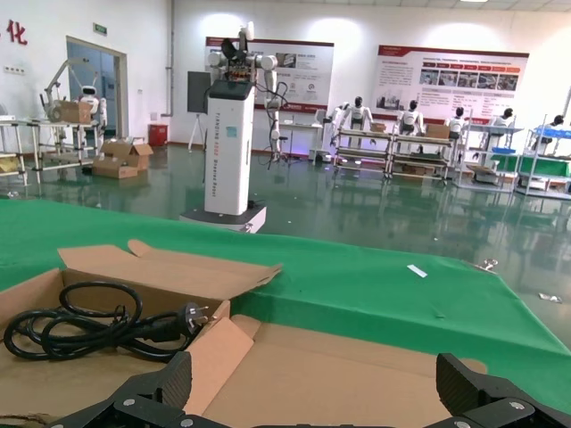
the lid at (x=357, y=366) vs the spot at (x=538, y=413), which is further away
Answer in a sentence.

I think the lid at (x=357, y=366).

Check: the spot at (x=20, y=130) nearer than 2 m to camera?

No.

From the camera, how far is the spot at (x=81, y=64)? Tell me briefly.

5.34 m, roughly.

Identify whichever of the spot at (x=174, y=135) and the spot at (x=398, y=144) lies farther from the camera. Answer in a sentence.

The spot at (x=174, y=135) is farther.

Is the spot at (x=434, y=21) in front of the spot at (x=175, y=113), as seen from the camera?

Yes.

Estimate the real-world distance between the lid at (x=357, y=366) and the spot at (x=174, y=135). Tell me briefly.

Approximately 7.34 m.

Calculate the distance from the spot at (x=538, y=413) to the spot at (x=434, y=21). Tell me briefly.

About 7.07 m apart.

